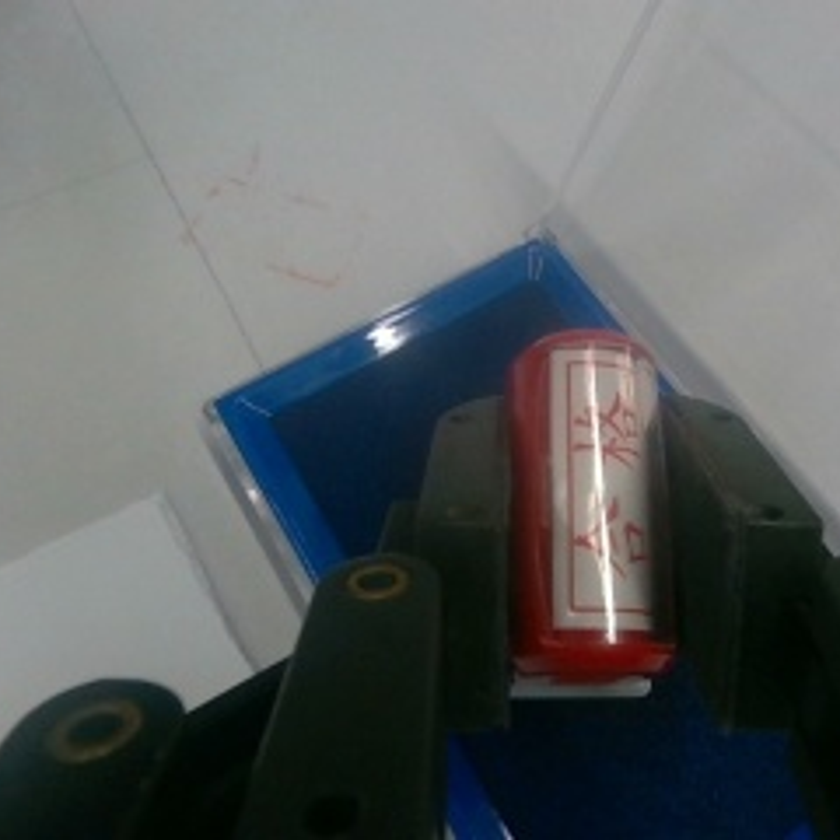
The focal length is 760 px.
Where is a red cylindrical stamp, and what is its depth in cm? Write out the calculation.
Position in the image: (593, 586)
Opposite edges: (575, 334), (596, 680)
Size in the image = √((596 - 575)² + (680 - 334)²) = 347 px
True size ≈ 4.2 cm
Distance = focal length · true size / size in the image = 760 · 4.2 / 347 = 9.2 cm
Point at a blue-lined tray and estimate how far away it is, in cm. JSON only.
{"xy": [603, 768], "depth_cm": 12.9}
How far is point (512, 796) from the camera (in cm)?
12.6
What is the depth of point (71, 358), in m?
0.177
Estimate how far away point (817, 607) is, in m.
0.069
